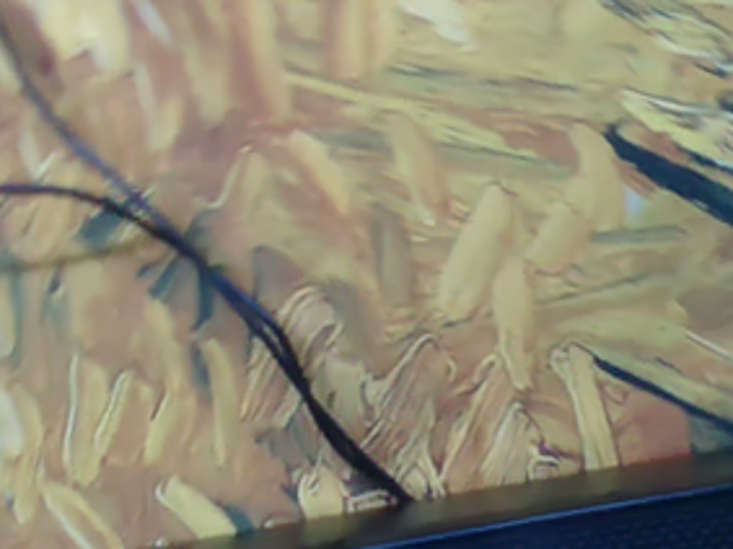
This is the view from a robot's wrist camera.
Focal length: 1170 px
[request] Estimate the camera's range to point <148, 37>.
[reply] 33.0 cm.
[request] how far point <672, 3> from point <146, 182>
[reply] 15.5 cm.
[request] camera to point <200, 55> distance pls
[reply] 33.0 cm.
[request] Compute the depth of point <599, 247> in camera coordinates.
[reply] 32.5 cm.
